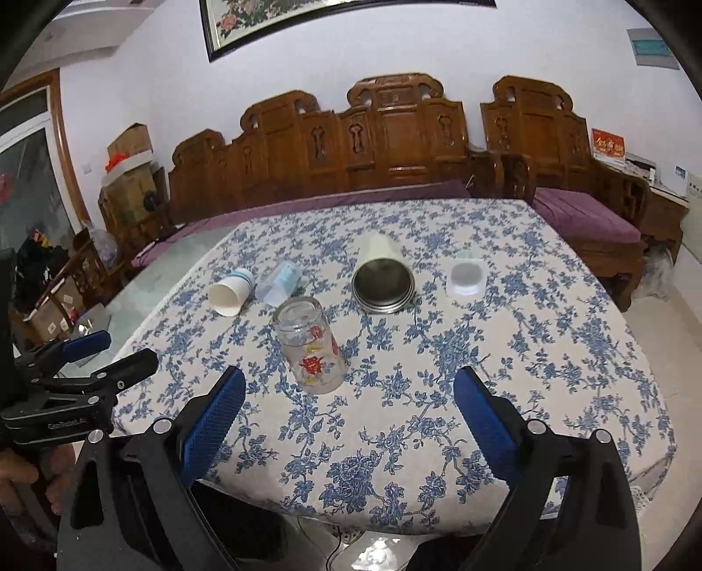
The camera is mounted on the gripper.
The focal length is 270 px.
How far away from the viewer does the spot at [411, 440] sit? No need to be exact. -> 9 in.
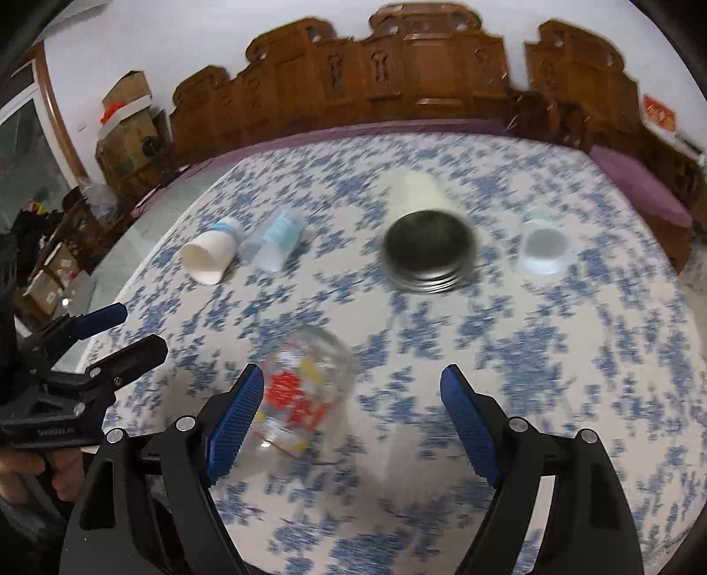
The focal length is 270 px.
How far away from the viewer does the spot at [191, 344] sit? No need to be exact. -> 11 in.
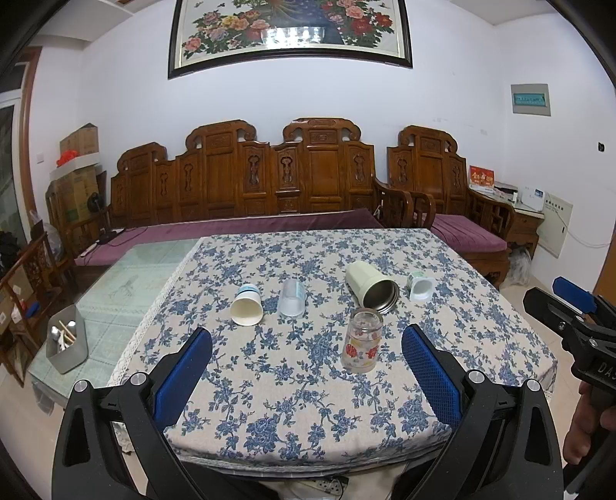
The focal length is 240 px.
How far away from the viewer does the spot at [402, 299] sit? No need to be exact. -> 22 in.
